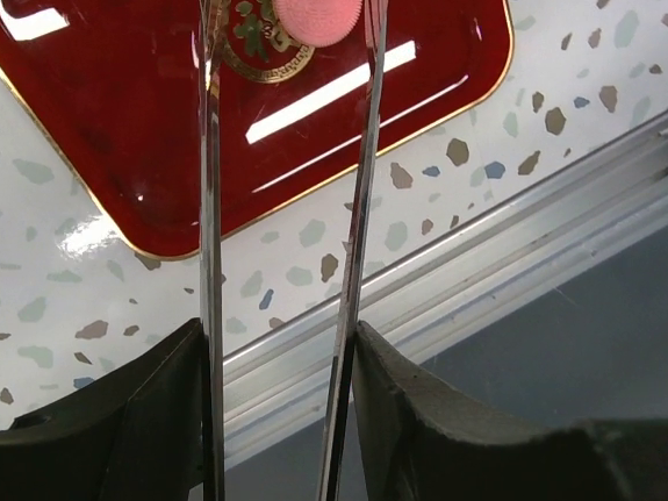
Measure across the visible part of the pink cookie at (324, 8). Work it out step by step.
Actual size ≈ 4.4 cm
Edges: (274, 8), (360, 8)
Size in pixels = 360 - 274 = 86 px
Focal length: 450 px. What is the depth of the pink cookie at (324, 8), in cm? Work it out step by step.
Depth = focal length × actual size / size in pixels = 450 × 4.4 / 86 = 23.0 cm
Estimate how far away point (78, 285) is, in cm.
26.6
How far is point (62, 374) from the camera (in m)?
0.29
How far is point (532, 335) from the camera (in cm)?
36.3
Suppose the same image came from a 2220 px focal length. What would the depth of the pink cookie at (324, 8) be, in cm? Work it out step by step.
Depth = focal length × actual size / size in pixels = 2220 × 4.4 / 86 = 113.6 cm
